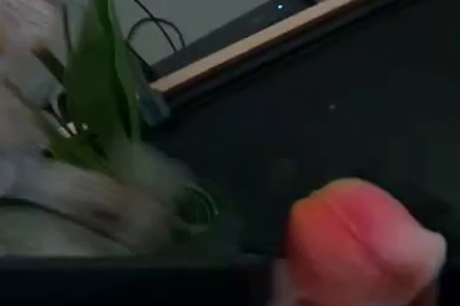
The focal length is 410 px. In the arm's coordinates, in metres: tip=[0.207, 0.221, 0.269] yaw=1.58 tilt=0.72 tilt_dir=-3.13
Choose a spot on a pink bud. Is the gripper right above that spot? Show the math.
Pink bud: at (364, 251)
Spot straight below the gripper: (306, 239)
Error right in the image ≈ 0.004 m
Error up in the image ≈ -0.019 m
Image right, in the arm's axes = (cos(yaw), sin(yaw)) = (cos(1.58), sin(1.58)) = (-0.009, 1.000)
Image up, in the arm's axes = (-sin(yaw), cos(yaw)) = (-1.000, -0.009)
Move = error right × image right + error up × image up = 0.004 × (-0.009, 1.000) + (-0.019) × (-1.000, -0.009) = (0.019, 0.004) m
New position = tip + move = (0.207, 0.221) + (0.019, 0.004) = (0.226, 0.225) m
Length of the move = √(0.019² + 0.004²) = 0.019 m
Lined up (within 0.02 m)? 0.019 < 0.02, so yes
